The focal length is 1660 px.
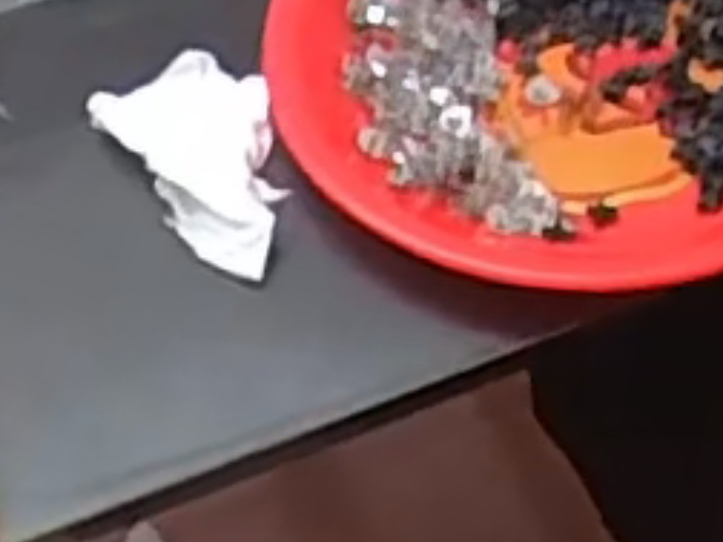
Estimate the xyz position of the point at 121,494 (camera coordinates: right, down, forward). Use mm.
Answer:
(-77, 72, 537)

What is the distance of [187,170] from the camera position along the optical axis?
601mm

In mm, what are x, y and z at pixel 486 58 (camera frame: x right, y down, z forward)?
(47, -81, 626)

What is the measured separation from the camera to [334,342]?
22.18 inches

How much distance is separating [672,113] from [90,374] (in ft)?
0.747

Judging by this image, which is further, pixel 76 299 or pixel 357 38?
pixel 357 38

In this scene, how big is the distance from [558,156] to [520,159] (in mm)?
14

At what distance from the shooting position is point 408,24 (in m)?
0.643

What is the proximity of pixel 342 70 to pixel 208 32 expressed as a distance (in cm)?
5.8

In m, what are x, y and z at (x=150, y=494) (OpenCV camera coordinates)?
(-0.068, 0.072, 0.540)

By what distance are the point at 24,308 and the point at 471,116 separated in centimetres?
17.4

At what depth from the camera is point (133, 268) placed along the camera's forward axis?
59.0 cm

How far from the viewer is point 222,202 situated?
23.46 inches

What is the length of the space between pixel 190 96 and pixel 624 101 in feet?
0.539

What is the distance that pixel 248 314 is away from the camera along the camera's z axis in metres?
0.577

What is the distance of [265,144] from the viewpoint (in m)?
0.614

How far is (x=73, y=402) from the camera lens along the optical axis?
21.91 inches

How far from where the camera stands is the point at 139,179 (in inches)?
23.78

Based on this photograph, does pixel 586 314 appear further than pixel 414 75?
No

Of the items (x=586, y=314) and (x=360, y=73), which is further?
(x=360, y=73)

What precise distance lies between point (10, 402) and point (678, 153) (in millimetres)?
248
